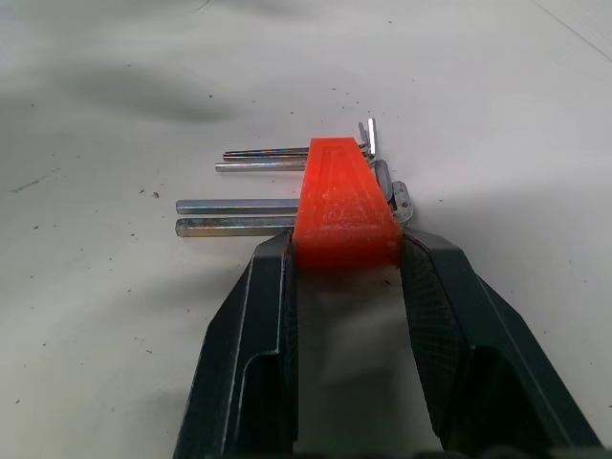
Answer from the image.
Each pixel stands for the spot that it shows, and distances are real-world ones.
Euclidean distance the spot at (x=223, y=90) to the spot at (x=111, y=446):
0.120 m
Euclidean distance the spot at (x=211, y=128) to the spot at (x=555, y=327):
0.119 m
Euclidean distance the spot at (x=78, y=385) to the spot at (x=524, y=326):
0.092 m
